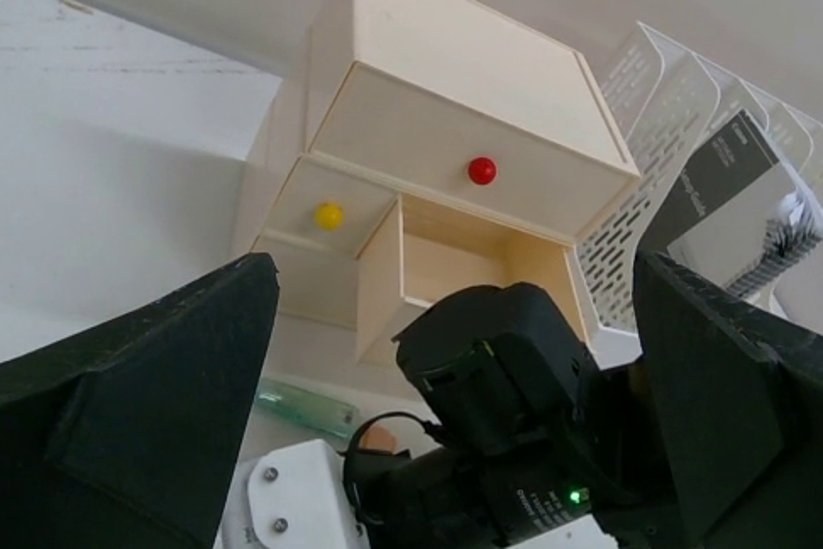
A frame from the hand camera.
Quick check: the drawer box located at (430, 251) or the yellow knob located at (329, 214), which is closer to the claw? yellow knob
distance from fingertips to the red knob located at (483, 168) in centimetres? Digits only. 29.9
